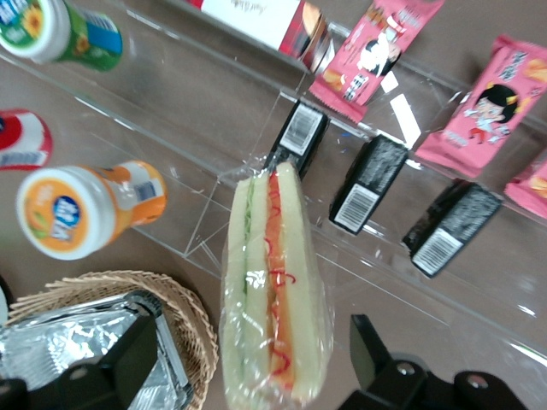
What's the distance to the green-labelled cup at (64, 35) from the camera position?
24.3 centimetres.

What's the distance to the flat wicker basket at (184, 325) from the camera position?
40.7 centimetres.

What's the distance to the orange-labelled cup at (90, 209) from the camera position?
18.5 centimetres.

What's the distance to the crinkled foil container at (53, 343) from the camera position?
44.0 centimetres.

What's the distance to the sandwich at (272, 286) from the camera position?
18.3 centimetres.

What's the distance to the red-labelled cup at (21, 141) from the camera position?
24.8 centimetres.

